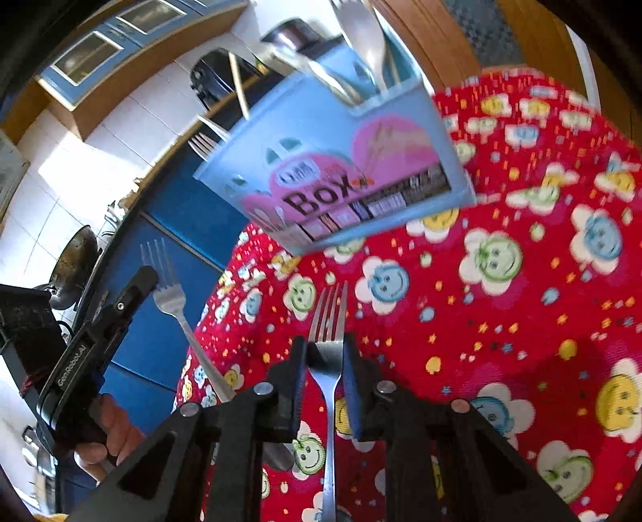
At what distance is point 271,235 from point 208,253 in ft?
1.519

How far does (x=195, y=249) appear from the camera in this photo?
591 millimetres

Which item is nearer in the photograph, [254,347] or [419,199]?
[419,199]

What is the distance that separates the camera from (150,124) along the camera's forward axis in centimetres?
77.3

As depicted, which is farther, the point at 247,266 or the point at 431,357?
the point at 247,266

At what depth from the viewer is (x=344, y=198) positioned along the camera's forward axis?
16.7cm

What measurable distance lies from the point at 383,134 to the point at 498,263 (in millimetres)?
97

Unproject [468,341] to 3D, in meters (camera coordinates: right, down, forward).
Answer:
(0.076, 0.032, 0.109)

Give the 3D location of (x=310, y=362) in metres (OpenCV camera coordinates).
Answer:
(-0.006, 0.043, 0.122)

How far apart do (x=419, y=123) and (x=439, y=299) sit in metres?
0.102

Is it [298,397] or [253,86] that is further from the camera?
[253,86]

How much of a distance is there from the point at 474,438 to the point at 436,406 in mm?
19

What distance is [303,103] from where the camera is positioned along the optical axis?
0.361 feet

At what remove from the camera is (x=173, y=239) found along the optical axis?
1.805 ft

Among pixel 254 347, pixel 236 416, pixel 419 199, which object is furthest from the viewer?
pixel 254 347

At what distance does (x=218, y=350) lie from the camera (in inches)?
10.43

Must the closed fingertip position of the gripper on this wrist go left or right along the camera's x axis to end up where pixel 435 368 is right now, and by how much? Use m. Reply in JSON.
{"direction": "right", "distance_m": 0.059}

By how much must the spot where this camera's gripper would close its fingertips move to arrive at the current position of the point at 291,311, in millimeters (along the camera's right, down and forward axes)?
(-27, -9, 80)

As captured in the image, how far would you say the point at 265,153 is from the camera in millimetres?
145

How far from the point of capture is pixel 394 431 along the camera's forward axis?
62 mm

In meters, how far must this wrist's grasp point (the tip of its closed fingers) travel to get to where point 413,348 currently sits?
0.051

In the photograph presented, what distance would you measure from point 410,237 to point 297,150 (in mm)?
95

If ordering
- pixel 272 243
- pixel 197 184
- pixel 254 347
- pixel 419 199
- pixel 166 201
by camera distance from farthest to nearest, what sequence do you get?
pixel 197 184 > pixel 166 201 > pixel 272 243 > pixel 254 347 > pixel 419 199

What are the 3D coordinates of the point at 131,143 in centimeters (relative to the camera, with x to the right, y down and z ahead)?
(-86.9, -61.8, 73.8)

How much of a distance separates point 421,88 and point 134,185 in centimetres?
58.0

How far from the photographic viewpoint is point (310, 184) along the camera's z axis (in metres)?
0.159

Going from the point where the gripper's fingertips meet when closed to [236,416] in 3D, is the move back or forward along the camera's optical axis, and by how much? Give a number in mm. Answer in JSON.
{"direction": "back", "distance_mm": 62}
